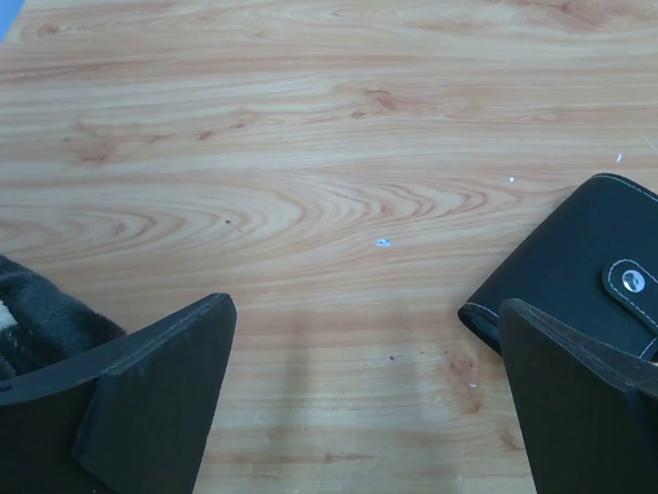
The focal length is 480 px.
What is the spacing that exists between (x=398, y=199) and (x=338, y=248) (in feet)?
0.145

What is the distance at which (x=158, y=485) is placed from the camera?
0.356ft

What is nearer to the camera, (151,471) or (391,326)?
(151,471)

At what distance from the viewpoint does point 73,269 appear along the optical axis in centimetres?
26.4

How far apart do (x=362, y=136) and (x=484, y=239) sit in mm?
98

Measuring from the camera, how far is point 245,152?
0.294 meters

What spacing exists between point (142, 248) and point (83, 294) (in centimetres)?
3.7

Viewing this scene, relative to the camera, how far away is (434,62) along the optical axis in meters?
0.316

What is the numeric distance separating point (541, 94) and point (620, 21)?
0.097 meters

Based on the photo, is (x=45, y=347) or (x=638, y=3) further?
(x=638, y=3)

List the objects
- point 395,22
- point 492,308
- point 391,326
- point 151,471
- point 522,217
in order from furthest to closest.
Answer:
point 395,22, point 522,217, point 391,326, point 492,308, point 151,471

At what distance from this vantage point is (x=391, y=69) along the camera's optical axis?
1.040 feet

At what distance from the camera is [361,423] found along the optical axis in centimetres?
20.7

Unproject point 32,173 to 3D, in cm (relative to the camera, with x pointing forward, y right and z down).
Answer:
(30.4, -18.1, -4.5)

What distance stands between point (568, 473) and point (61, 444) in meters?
0.093

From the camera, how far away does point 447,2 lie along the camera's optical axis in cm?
34.7

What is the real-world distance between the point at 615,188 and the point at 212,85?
0.831 feet

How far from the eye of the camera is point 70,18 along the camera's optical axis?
38.5 cm

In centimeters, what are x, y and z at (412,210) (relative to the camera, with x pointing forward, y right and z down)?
(25.8, 4.6, -2.0)

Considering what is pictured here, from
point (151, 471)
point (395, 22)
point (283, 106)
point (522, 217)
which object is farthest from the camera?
point (395, 22)

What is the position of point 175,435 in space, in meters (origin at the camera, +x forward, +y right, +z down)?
(0.117, -0.037, 0.045)

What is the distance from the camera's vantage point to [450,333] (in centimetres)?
22.2

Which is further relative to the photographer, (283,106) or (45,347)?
(283,106)
